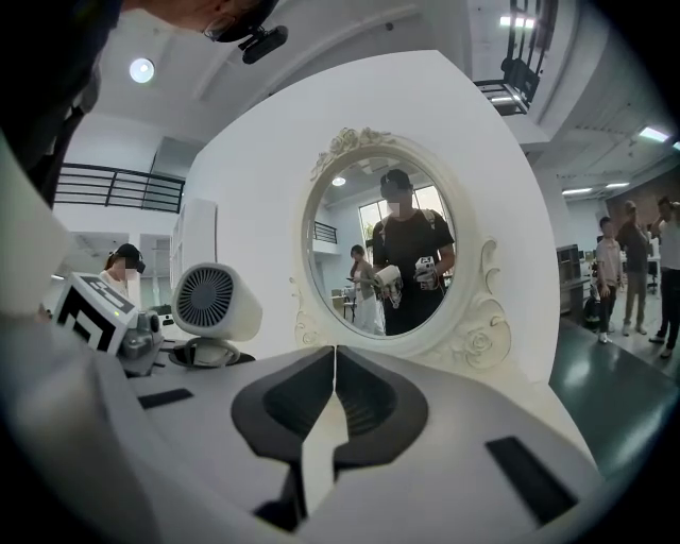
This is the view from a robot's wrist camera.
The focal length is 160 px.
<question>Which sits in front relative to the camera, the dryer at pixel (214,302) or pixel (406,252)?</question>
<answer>The dryer at pixel (214,302)</answer>
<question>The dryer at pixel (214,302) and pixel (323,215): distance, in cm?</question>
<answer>46.1 cm</answer>
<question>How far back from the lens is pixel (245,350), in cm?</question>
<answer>80.9 cm</answer>
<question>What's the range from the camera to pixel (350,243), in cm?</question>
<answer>47.6 cm</answer>
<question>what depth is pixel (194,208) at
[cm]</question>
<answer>91.3 cm</answer>
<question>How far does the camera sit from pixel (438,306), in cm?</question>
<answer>34.3 cm</answer>
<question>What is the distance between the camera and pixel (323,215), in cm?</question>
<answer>51.8 cm</answer>
